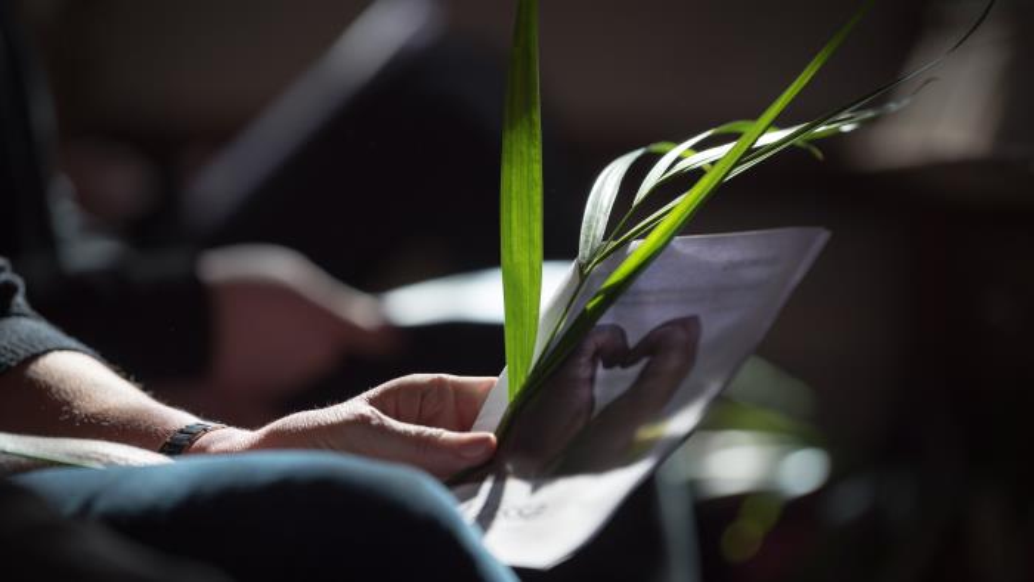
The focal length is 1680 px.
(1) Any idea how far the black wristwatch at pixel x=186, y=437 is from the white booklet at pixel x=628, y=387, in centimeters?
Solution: 22.0
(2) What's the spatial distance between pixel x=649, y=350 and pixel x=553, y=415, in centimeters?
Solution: 5.7
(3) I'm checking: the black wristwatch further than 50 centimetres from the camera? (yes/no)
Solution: Yes.
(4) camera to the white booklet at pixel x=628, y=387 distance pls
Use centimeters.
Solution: 81.1
